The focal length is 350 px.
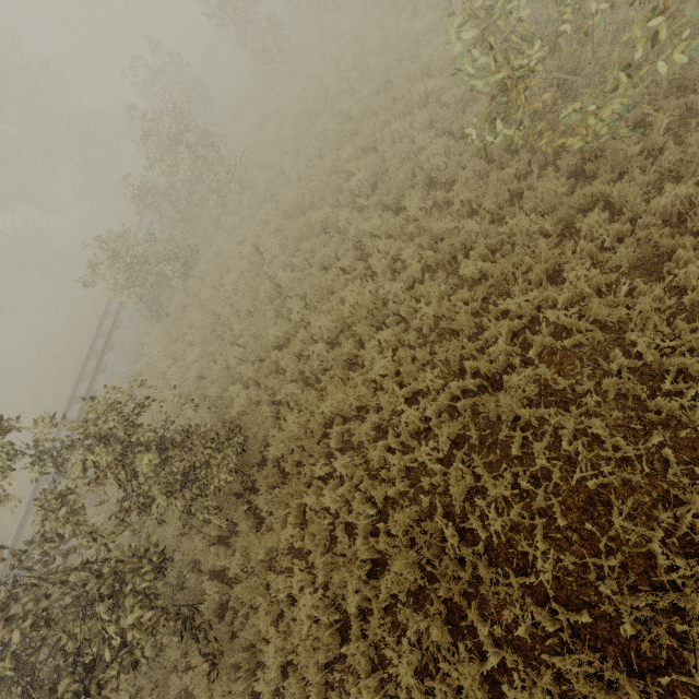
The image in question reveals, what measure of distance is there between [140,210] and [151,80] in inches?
363

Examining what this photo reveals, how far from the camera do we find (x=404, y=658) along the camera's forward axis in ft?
15.9

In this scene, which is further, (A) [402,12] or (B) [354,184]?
(A) [402,12]

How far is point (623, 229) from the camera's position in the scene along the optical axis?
17.8ft

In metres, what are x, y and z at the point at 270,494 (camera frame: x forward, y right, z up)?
(7.68, -1.74, -3.18)

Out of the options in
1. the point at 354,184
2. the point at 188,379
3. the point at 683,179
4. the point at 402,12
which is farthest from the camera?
the point at 402,12

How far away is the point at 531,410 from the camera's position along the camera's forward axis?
515 centimetres

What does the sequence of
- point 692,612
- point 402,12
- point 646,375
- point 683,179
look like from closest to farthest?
point 692,612 → point 646,375 → point 683,179 → point 402,12

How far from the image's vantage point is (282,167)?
12.9m

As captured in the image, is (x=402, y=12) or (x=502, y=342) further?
(x=402, y=12)

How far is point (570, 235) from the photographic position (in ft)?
19.9

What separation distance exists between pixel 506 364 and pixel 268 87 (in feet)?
57.6

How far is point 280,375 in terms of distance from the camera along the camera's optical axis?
8977mm

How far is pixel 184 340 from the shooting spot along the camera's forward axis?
1248 centimetres

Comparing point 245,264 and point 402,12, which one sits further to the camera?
point 402,12

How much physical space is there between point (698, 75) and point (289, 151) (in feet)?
34.9

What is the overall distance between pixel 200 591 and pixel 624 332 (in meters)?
9.19

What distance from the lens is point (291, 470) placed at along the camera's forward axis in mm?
7418

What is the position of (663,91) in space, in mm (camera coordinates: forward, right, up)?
(5934, 5331, 4385)

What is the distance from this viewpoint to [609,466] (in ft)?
13.6

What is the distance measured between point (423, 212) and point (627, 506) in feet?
20.9

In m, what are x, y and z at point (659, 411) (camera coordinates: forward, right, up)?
(4.54, 4.02, -0.80)

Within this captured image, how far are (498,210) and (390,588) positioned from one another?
277 inches
